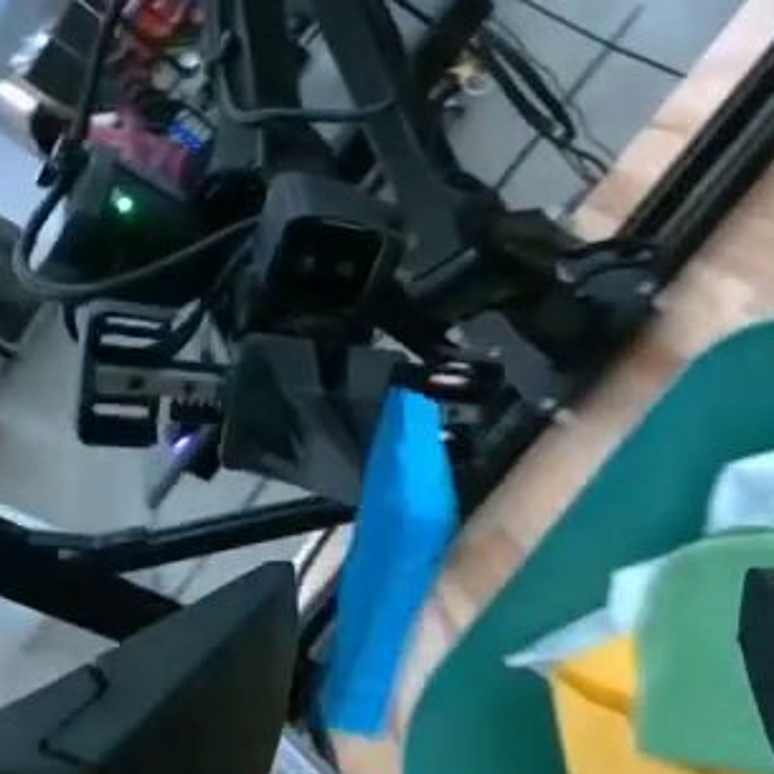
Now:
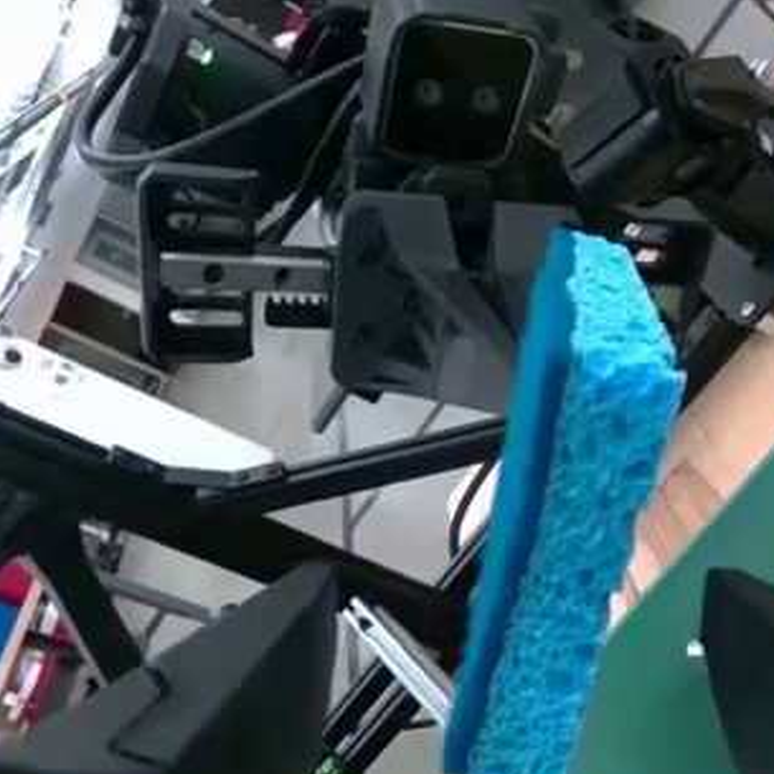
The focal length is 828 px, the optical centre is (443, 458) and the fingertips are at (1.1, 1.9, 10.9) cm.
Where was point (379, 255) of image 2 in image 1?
[265, 381]
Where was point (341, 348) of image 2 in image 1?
[230, 442]
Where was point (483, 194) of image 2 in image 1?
[341, 336]
